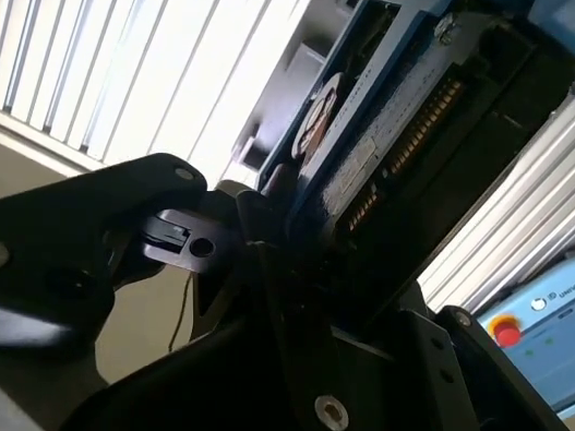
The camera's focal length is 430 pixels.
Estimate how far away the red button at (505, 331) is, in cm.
49.6
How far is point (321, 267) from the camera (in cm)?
10.5
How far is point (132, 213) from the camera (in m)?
0.09
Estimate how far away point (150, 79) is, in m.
0.42
